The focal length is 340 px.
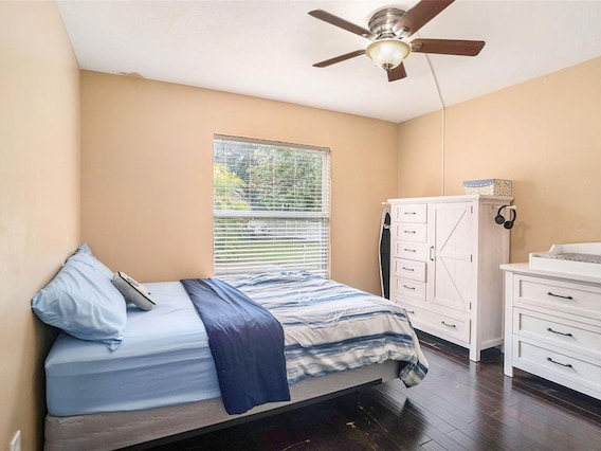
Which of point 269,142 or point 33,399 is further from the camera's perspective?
point 269,142

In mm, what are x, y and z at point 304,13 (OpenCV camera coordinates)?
(25, -1352, 2143)

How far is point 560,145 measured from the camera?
289 centimetres

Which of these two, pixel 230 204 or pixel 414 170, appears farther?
pixel 414 170

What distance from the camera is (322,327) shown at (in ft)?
6.81

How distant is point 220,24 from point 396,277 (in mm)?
3061

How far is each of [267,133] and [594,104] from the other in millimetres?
2918

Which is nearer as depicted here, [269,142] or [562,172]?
[562,172]

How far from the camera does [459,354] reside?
3.20 meters

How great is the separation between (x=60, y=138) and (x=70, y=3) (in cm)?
82

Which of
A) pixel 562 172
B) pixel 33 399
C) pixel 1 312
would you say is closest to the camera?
pixel 1 312

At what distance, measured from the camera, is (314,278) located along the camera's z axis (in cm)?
325

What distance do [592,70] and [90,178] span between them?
171 inches

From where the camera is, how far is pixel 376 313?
2.25 meters

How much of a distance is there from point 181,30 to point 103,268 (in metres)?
1.79

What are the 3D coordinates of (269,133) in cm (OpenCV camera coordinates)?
(-34, -101, 373)

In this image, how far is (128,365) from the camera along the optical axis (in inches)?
64.4

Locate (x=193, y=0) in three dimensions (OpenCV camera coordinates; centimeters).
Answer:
(-65, -137, 205)

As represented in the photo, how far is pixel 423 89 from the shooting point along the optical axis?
3392 mm

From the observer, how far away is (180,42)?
2535 millimetres

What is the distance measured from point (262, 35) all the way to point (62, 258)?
6.70ft

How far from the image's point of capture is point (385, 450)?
185 centimetres

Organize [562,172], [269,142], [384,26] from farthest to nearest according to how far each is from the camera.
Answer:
1. [269,142]
2. [562,172]
3. [384,26]
